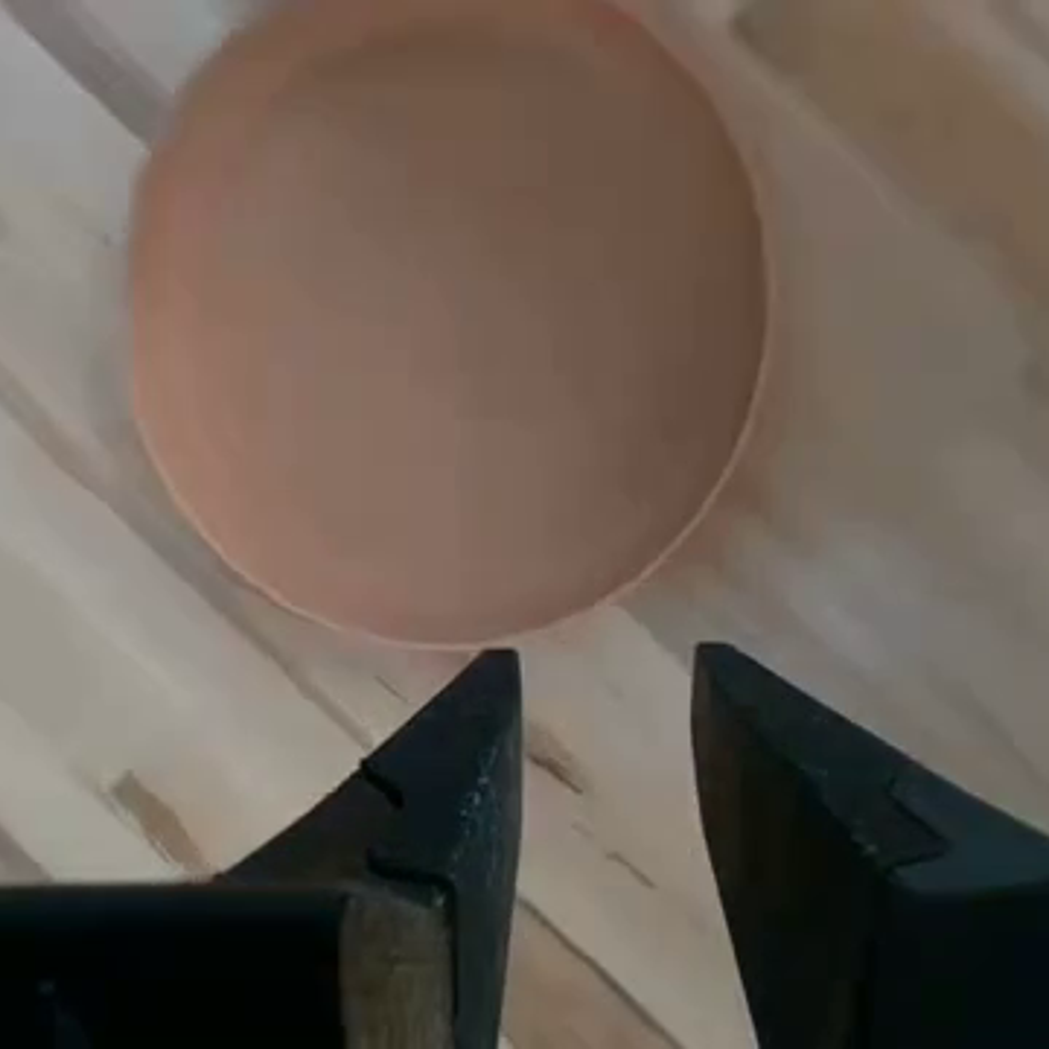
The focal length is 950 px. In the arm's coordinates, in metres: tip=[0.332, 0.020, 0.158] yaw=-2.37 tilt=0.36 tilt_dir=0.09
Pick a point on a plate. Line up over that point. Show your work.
Plate: pixel (444, 307)
Spot straight below the gripper: (723, 512)
Offset right in the image ≈ -0.080 m
Offset up in the image ≈ 0.058 m
Image right, in the arm's axes = (cos(yaw), sin(yaw)) = (cos(-2.37), sin(-2.37)) = (-0.717, -0.697)
Image up, in the arm's axes = (-sin(yaw), cos(yaw)) = (0.697, -0.717)
Move = offset right × image right + offset up × image up = -0.080 × (-0.717, -0.697) + 0.058 × (0.697, -0.717) = (0.098, 0.014) m
Goal = tip + move = (0.332, 0.020) + (0.098, 0.014) = (0.430, 0.034) m
Length of the move = √(0.098² + 0.014²) = 0.099 m
Lined up before the move (within 0.02 m)? 0.099 ≥ 0.02, so no
